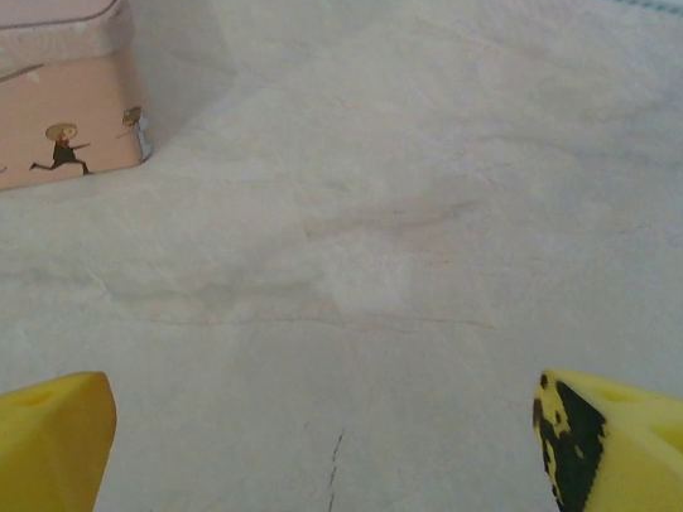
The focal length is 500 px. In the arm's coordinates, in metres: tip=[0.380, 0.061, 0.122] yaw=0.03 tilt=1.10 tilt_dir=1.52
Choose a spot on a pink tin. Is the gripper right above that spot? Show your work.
Pink tin: pixel (32, 95)
Going straight down, the gripper lands at: (276, 483)
Offset right in the picture ≈ -0.106 m
Offset up in the picture ≈ 0.123 m
Picture right, in the arm's axes = (cos(yaw), sin(yaw)) = (cos(0.03), sin(0.03)) = (1.000, 0.030)
Picture up, in the arm's axes = (-sin(yaw), cos(yaw)) = (-0.030, 1.000)
Move = offset right * picture right + offset up * picture up = -0.106 * (1.000, 0.030) + 0.123 * (-0.030, 1.000) = (-0.110, 0.120) m
Target = tip + move = (0.380, 0.061) + (-0.110, 0.120) = (0.270, 0.181) m
Distance to move = sqrt((-0.110)^2 + 0.120^2) = 0.163 m
Lined up (within 0.02 m)? 0.163 >= 0.02, so no
